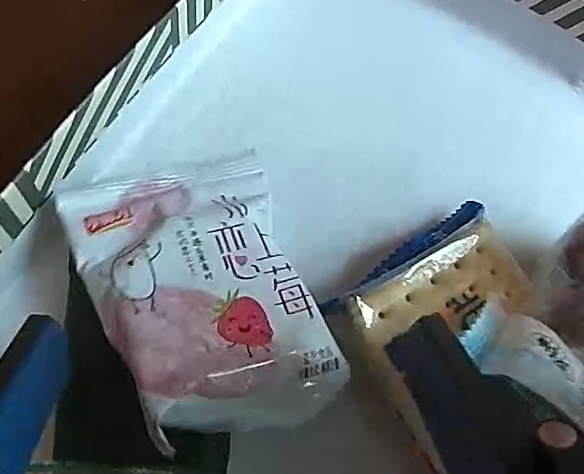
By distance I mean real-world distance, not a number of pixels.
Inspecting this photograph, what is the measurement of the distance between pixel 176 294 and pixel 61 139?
54 millimetres

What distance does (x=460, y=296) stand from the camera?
0.15m

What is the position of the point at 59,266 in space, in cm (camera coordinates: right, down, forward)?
(-6.9, 1.0, 15.4)

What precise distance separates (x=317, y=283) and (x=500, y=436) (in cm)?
9.7

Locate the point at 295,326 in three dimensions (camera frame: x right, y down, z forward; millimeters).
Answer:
(1, 23, 141)

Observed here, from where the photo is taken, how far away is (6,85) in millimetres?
184

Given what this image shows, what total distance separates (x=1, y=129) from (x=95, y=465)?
129 mm

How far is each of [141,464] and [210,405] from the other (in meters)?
0.02

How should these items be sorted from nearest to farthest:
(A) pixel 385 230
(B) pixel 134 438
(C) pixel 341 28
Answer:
(B) pixel 134 438 < (A) pixel 385 230 < (C) pixel 341 28

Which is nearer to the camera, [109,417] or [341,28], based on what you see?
[109,417]

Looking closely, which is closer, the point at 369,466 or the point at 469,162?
the point at 369,466

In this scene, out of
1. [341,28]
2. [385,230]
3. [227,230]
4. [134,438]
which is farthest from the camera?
[341,28]

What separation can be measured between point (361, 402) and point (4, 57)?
0.604 feet

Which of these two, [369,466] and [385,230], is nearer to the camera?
[369,466]

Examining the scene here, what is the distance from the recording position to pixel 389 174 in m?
0.19

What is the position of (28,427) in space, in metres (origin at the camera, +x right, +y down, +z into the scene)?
(-0.046, 0.035, 0.085)

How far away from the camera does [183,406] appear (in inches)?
4.78

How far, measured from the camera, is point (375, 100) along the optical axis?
0.649 feet

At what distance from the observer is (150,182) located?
152 mm

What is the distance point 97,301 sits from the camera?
0.427 ft

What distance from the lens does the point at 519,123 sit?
20.5 centimetres

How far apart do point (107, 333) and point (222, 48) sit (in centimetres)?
11.6

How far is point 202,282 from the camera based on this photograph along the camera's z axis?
0.14 m
